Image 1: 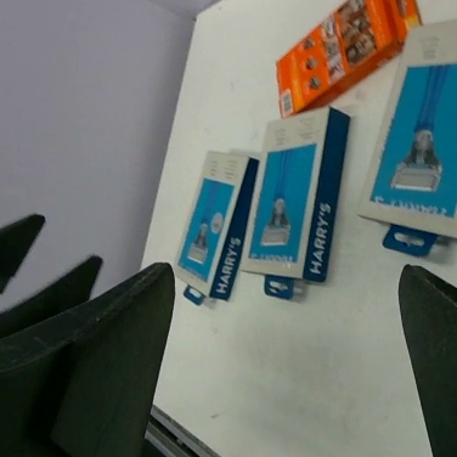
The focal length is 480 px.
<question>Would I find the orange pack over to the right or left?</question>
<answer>right</answer>
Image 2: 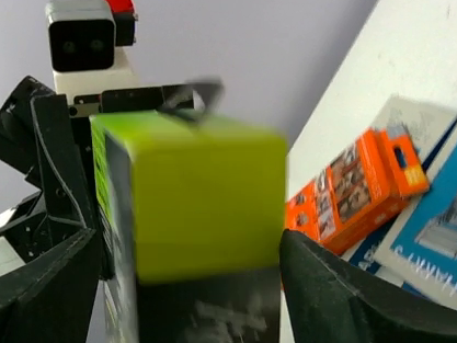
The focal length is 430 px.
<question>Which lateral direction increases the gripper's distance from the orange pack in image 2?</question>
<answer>left</answer>
